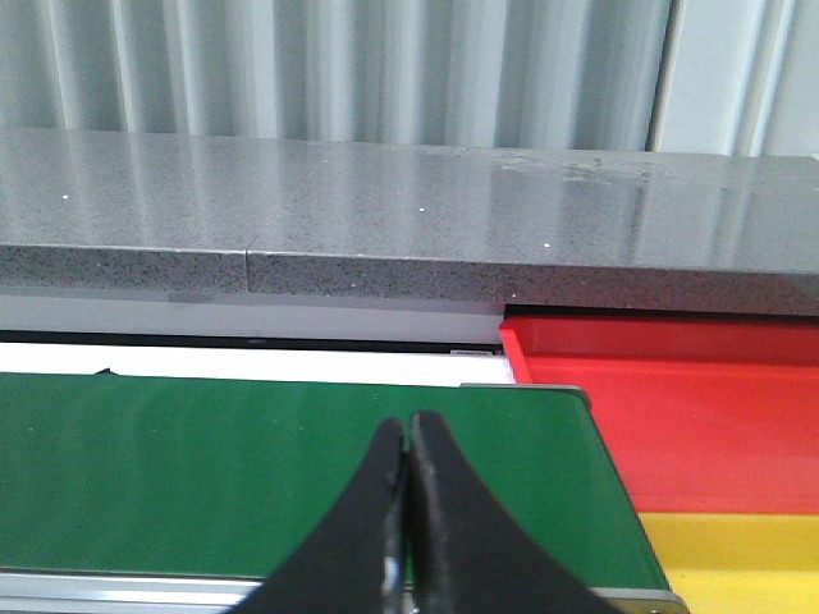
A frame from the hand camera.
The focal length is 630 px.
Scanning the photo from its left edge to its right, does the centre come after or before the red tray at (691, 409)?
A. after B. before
B
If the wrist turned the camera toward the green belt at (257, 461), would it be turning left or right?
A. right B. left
B
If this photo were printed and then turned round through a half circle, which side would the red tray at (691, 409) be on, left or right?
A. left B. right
A
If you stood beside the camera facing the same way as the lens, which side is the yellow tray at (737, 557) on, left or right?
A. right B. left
A
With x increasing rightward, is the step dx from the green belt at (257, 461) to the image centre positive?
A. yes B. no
A
